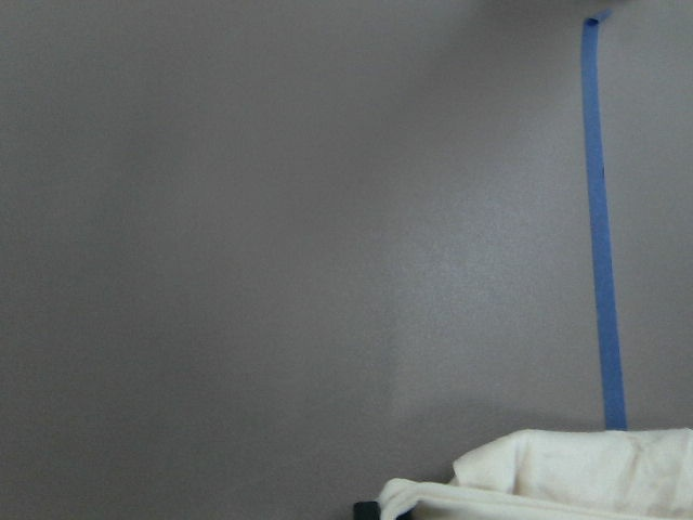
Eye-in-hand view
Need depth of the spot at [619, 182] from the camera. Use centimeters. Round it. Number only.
25
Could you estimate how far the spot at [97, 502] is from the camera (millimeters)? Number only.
157
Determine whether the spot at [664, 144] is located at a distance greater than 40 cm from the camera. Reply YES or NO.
NO
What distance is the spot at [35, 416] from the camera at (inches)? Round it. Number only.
6
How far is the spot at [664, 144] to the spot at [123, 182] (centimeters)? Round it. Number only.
27
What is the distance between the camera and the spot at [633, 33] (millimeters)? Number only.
298
